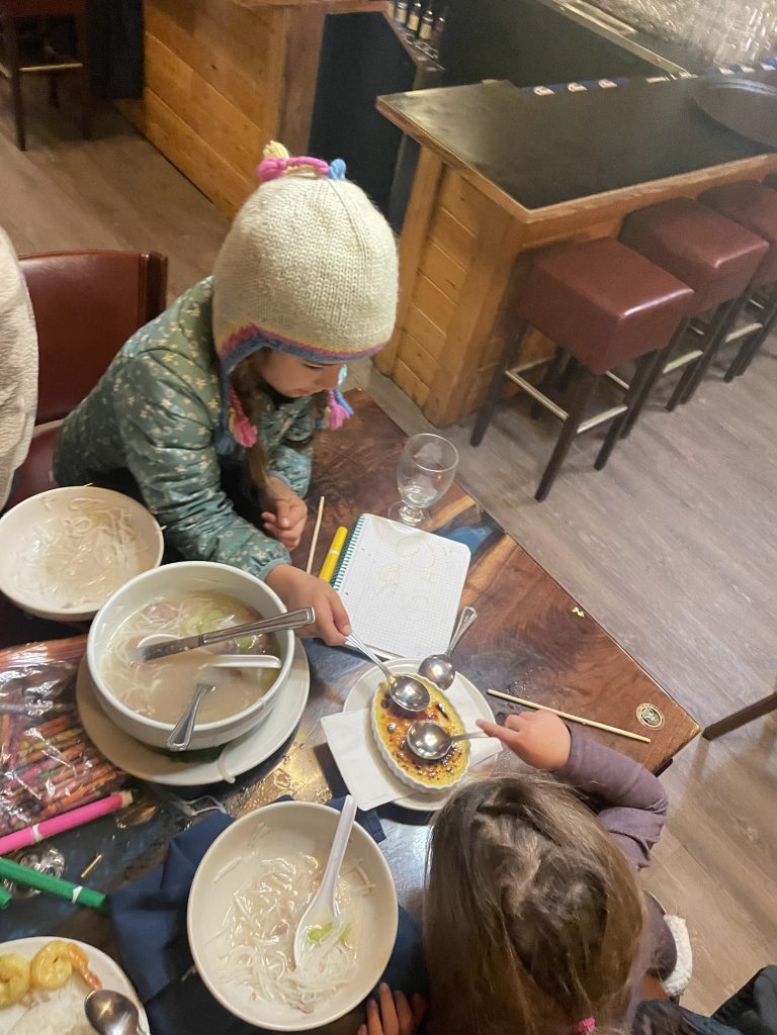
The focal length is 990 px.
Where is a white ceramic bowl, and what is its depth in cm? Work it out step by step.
Location: (243, 865)
Endpoints: (275, 804), (305, 1029)
Size in pixels = √((305 - 275)² + (1029 - 804)²) = 227 px
Physical size ≈ 18.9 cm
Distance = focal length × physical size / size in pixels = 990 × 18.9 / 227 = 82.4 cm
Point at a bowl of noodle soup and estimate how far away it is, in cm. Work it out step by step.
Location: (271, 911)
Endpoints: (288, 802), (292, 1031)
Size in pixels = √((292 - 288)² + (1031 - 802)²) = 229 px
Physical size ≈ 19.0 cm
Distance = focal length × physical size / size in pixels = 990 × 19.0 / 229 = 82.1 cm
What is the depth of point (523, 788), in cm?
87.4
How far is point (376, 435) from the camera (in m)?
1.26
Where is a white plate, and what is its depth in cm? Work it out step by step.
Location: (196, 770)
Endpoints: (96, 747), (295, 725)
Size in pixels = √((295 - 96)² + (747 - 725)²) = 200 px
Physical size ≈ 17.9 cm
Distance = focal length × physical size / size in pixels = 990 × 17.9 / 200 = 88.6 cm
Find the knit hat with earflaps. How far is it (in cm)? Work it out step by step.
Location: (303, 275)
Endpoints: (253, 443), (336, 160)
Size in pixels = √((336 - 253)² + (443 - 160)²) = 295 px
Physical size ≈ 28.5 cm
Distance = focal length × physical size / size in pixels = 990 × 28.5 / 295 = 95.6 cm
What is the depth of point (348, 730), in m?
0.94
